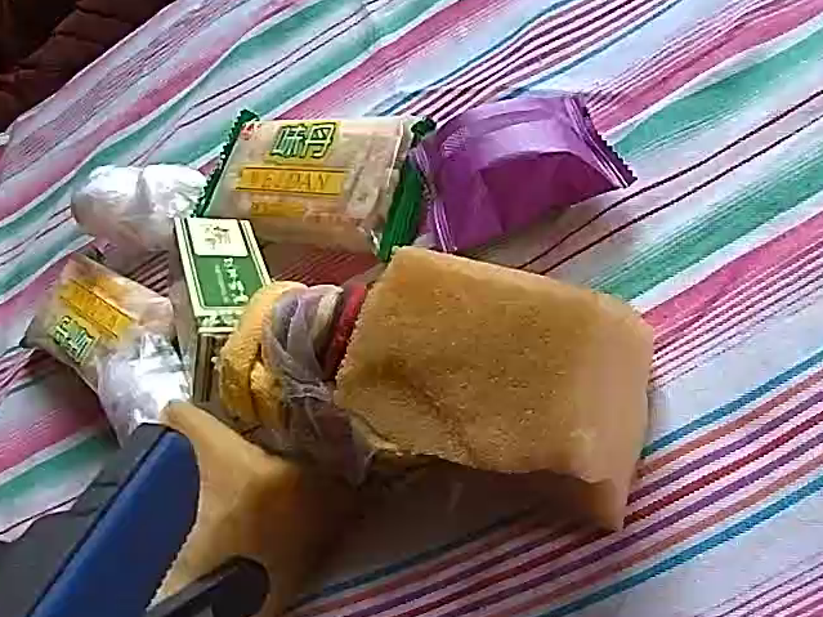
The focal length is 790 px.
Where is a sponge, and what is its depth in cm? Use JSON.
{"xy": [490, 367], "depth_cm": 15.7}
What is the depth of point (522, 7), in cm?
33.8
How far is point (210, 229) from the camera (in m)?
0.287
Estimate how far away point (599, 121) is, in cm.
28.5
